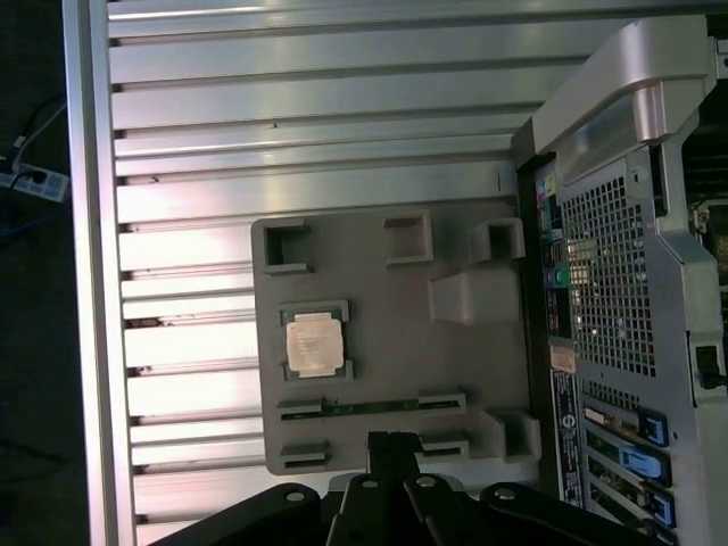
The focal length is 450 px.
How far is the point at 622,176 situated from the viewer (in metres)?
0.249

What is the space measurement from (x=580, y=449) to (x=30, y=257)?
4.406 ft

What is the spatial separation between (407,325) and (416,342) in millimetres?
16

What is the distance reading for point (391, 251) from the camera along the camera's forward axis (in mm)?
369

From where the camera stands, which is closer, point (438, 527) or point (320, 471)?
point (438, 527)

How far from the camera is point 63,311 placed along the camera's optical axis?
117.1 centimetres

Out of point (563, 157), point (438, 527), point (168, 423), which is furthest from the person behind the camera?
point (168, 423)

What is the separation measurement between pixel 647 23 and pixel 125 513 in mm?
477

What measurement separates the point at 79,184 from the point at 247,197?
14.0 cm

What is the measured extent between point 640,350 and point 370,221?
0.211 metres

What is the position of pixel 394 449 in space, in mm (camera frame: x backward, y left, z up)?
(-137, -10, -52)

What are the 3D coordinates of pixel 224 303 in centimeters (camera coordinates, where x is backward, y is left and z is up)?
(-37.1, 11.3, -1.9)

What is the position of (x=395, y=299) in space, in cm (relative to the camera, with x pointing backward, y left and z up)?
(-36.8, -2.7, -1.6)

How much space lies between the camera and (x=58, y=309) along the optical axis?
117.1 centimetres

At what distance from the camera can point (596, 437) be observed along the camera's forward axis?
0.328 metres

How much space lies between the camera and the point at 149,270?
1.230ft

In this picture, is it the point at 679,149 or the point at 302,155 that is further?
the point at 302,155

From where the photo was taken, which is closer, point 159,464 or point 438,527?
point 438,527

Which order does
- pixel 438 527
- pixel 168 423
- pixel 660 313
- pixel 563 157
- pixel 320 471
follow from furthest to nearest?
1. pixel 168 423
2. pixel 320 471
3. pixel 563 157
4. pixel 660 313
5. pixel 438 527

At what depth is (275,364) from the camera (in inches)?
14.22

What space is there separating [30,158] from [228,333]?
1192mm

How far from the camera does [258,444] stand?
1.205 feet

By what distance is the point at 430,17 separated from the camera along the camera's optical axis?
1.264 feet
